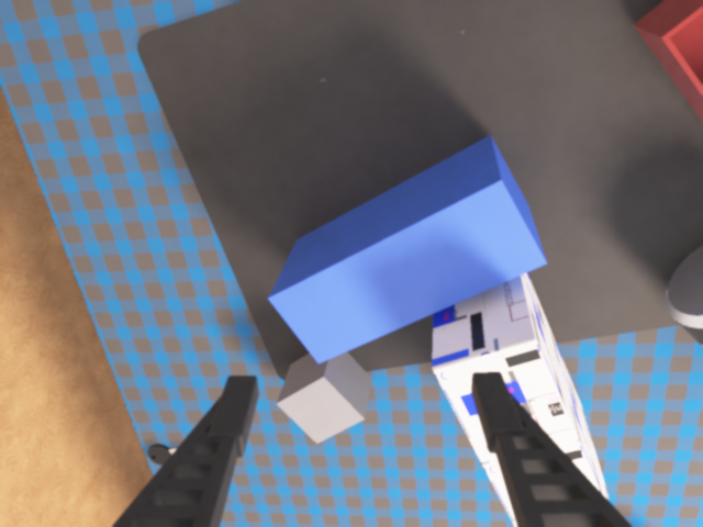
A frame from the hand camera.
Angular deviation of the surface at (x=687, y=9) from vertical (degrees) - 0°
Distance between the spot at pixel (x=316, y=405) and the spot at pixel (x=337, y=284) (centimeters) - 11 cm
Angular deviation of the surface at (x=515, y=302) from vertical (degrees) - 0°
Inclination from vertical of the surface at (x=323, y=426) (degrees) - 90°
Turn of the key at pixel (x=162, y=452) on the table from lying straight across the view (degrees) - 40°
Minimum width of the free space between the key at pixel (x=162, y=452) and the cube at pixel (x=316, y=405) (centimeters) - 13 cm
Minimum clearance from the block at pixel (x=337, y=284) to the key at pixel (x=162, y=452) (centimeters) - 20 cm
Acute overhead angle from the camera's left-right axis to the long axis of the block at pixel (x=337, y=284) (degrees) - 33°
